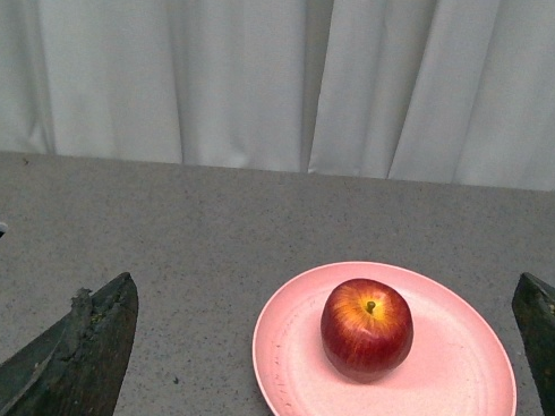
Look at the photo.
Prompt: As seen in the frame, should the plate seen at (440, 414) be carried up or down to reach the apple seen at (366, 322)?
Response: up

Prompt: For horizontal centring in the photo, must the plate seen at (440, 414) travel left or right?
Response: left

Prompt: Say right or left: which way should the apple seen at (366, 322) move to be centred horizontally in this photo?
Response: left

